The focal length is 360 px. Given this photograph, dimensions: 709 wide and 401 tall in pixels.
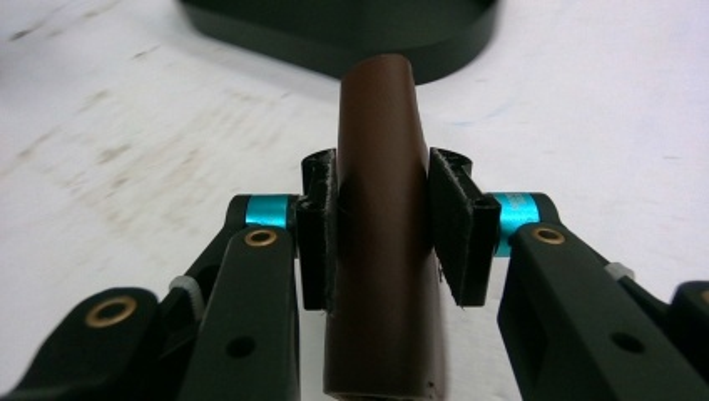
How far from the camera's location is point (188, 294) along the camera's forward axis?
74 mm

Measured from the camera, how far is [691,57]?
219 mm

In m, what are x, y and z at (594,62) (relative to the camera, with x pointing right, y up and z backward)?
(0.154, 0.088, -0.229)

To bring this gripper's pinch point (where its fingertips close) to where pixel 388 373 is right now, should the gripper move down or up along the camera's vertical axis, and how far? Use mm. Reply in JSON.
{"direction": "down", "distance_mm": 34}

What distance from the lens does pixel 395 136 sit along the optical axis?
0.119 m

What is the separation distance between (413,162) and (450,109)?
0.124 meters

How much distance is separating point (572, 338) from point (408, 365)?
0.143ft

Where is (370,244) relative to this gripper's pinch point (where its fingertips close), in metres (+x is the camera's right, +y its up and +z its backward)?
(-0.004, -0.004, 0.012)

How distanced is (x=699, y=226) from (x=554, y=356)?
0.161 metres

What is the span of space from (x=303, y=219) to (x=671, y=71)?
0.840 feet

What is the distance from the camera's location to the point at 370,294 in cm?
9.5

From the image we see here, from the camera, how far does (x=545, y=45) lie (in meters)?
0.244

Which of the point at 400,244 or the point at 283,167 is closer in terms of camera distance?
the point at 400,244

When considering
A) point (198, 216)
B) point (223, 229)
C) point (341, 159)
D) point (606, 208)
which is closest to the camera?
point (223, 229)

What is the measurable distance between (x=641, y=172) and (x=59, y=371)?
231mm

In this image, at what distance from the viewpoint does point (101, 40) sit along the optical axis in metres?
0.342

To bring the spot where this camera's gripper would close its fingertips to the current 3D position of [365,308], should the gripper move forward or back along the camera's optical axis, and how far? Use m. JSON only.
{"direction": "back", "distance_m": 0.018}

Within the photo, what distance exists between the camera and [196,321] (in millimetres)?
75

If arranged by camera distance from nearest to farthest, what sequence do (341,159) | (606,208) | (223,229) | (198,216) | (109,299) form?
(109,299) → (223,229) → (341,159) → (606,208) → (198,216)

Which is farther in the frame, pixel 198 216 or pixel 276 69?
pixel 276 69

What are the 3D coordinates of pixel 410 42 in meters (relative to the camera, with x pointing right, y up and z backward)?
(0.042, 0.116, -0.263)

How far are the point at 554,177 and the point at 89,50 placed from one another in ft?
1.317

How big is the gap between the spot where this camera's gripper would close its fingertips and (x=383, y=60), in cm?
6.8

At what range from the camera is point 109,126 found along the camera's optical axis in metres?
0.269

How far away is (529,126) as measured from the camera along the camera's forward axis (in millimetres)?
209

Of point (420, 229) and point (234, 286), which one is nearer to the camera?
point (234, 286)

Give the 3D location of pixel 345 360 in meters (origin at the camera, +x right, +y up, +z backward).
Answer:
(-0.002, -0.040, -0.092)
